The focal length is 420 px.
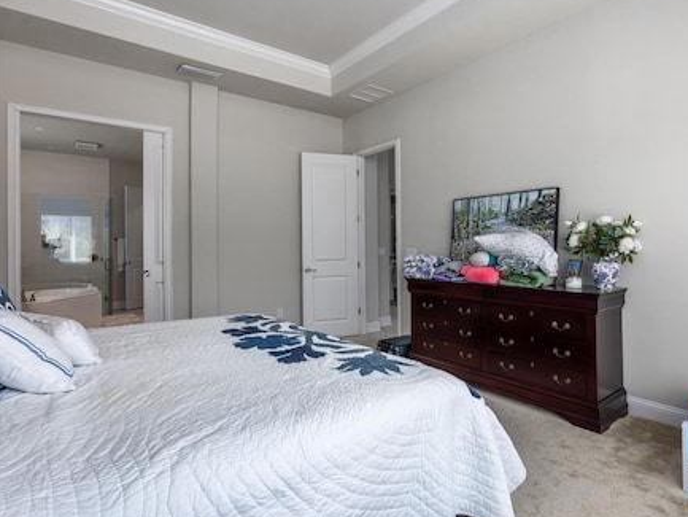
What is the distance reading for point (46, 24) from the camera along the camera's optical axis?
296cm

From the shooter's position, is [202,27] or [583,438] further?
[202,27]

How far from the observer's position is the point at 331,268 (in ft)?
16.1

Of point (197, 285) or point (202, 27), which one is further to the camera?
point (197, 285)

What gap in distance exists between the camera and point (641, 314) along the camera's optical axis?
2658 millimetres

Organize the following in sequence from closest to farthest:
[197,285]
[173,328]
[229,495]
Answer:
[229,495]
[173,328]
[197,285]

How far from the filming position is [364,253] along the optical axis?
5123 millimetres

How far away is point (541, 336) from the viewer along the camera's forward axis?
2687 millimetres

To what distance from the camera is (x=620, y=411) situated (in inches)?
104

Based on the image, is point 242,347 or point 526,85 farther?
point 526,85

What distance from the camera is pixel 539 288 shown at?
2.66 m

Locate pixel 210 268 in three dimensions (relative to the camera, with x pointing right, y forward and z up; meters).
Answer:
(-1.34, 4.23, -0.09)

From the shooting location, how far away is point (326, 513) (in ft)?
3.56

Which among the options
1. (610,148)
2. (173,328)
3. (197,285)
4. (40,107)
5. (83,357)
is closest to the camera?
(83,357)

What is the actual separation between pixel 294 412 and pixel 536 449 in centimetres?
173

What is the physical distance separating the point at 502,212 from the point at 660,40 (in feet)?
4.80

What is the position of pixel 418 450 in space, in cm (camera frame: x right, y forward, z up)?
(23, 129, -58)

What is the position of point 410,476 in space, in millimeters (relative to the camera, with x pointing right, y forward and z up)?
(200, 1268, -645)

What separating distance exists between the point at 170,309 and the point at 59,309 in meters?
1.69

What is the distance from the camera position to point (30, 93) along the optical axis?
334cm

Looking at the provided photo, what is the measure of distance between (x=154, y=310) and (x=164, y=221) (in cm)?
85

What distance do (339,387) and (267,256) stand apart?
3493 mm

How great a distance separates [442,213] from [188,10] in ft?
9.07
